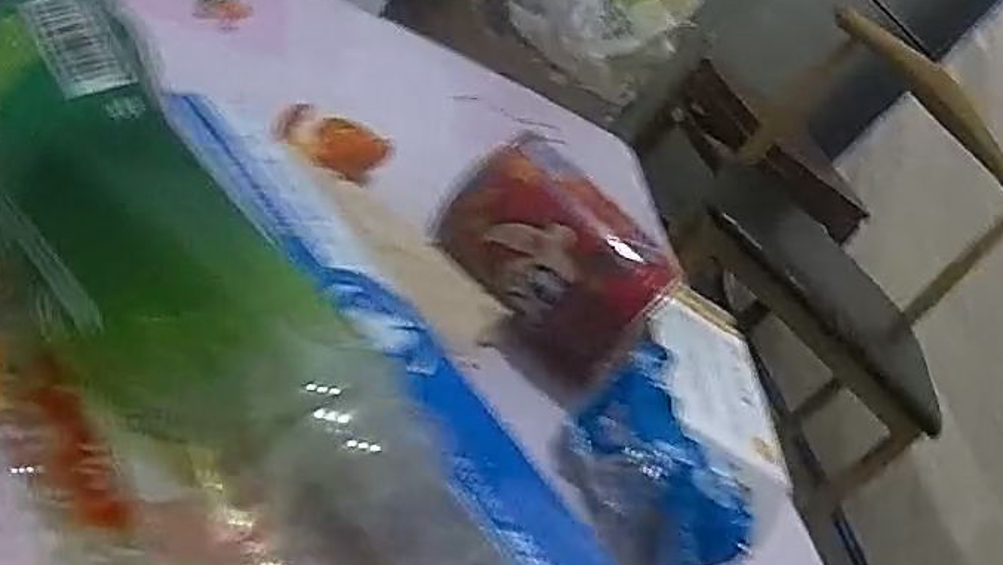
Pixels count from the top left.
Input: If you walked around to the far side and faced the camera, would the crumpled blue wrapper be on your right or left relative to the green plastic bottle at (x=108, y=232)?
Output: Left.
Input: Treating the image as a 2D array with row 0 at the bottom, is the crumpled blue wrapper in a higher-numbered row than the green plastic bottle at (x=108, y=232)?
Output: No.
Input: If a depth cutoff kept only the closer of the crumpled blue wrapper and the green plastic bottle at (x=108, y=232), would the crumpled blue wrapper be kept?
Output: No.
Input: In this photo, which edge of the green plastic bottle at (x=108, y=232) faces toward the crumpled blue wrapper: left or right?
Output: Right.
